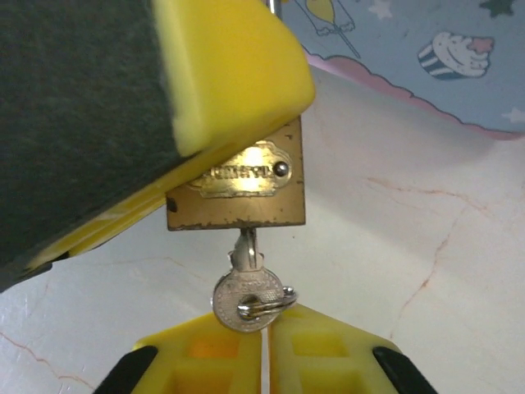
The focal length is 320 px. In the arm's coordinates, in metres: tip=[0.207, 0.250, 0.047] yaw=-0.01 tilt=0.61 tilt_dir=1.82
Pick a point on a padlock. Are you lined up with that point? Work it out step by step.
Padlock: pixel (236, 196)
Going straight down, the gripper lands at: (280, 291)
Error right in the image ≈ 0.000 m
Error up in the image ≈ 0.030 m
Image right, in the arm's axes = (cos(yaw), sin(yaw)) = (cos(-0.01), sin(-0.01)) = (1.000, -0.010)
Image up, in the arm's axes = (-sin(yaw), cos(yaw)) = (0.010, 1.000)
Move = error right · image right + error up · image up = 0.000 · (1.000, -0.010) + 0.030 · (0.010, 1.000) = (0.000, 0.030) m
Goal = tip + move = (0.207, 0.250) + (0.000, 0.030) = (0.207, 0.280) m
Length of the move = √(0.000² + 0.030²) = 0.030 m
Lined up (within 0.02 m)? 0.030 ≥ 0.02, so no
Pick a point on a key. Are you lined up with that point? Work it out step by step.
Key: pixel (247, 298)
Going straight down, the gripper lands at: (280, 291)
Error right in the image ≈ 0.001 m
Error up in the image ≈ 0.009 m (measured in the arm's xy plane; from this camera angle, the point appears below the landing spot)
Image right, in the arm's axes = (cos(yaw), sin(yaw)) = (cos(-0.01), sin(-0.01)) = (1.000, -0.010)
Image up, in the arm's axes = (-sin(yaw), cos(yaw)) = (0.010, 1.000)
Move = error right · image right + error up · image up = 0.001 · (1.000, -0.010) + 0.009 · (0.010, 1.000) = (0.001, 0.009) m
Goal = tip + move = (0.207, 0.250) + (0.001, 0.009) = (0.208, 0.259) m
Length of the move = √(0.001² + 0.009²) = 0.009 m
Lined up (within 0.02 m)? 0.009 < 0.02, so yes
